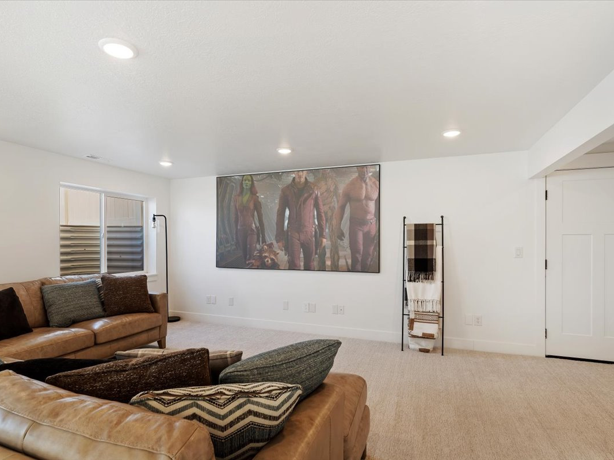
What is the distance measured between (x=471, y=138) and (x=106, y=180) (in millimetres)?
4456

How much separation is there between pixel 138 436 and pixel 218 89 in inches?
83.0

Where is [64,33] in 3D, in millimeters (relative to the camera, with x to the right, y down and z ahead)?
(-1176, -953, 1629)

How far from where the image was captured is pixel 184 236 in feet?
18.1

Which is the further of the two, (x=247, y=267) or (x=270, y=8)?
(x=247, y=267)

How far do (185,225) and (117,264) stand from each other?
116cm

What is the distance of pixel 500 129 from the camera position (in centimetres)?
315

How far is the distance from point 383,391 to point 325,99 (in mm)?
2424

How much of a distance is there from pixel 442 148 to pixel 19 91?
376cm

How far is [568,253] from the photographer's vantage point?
377cm

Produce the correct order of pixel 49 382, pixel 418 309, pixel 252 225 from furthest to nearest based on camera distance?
pixel 252 225 > pixel 418 309 > pixel 49 382

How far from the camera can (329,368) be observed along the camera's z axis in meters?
1.51

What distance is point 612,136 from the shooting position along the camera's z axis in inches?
90.2

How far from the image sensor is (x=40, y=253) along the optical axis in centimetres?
377

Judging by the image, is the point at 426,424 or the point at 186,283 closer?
the point at 426,424

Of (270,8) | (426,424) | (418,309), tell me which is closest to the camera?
(270,8)

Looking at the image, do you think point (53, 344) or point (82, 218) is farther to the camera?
point (82, 218)

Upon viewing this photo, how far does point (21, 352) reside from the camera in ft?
8.37

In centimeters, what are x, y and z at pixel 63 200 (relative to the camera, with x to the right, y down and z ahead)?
(-302, -36, 415)

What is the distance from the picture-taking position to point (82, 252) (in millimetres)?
4398

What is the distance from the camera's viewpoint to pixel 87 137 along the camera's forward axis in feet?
10.8

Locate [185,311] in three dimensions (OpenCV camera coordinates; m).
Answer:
(-1.97, 1.33, 5.50)

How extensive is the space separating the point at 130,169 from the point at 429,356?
4621 mm
